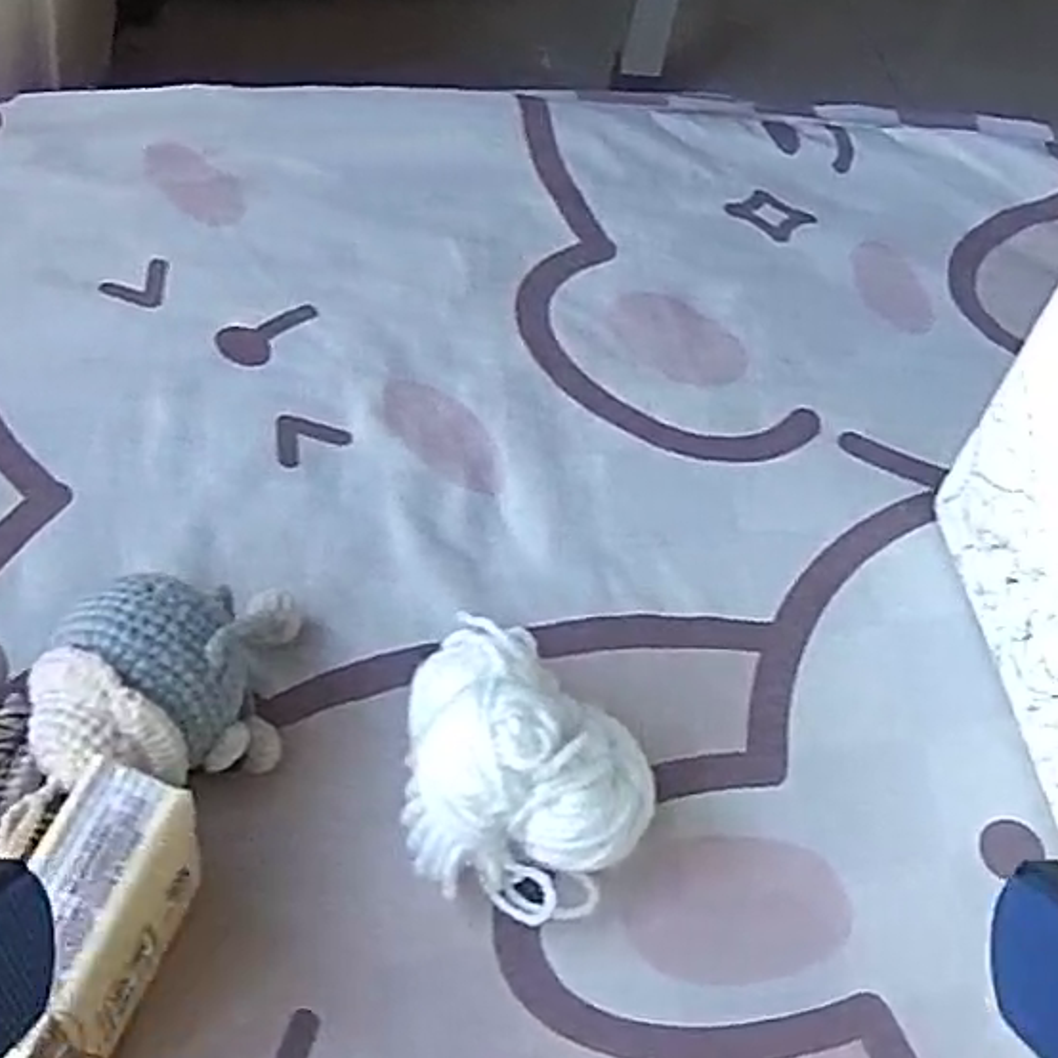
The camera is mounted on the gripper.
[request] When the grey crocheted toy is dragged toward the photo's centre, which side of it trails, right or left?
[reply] Left
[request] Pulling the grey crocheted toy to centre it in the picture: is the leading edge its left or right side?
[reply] Right
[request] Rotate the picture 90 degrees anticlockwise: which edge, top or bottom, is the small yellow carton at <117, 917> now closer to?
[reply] Bottom
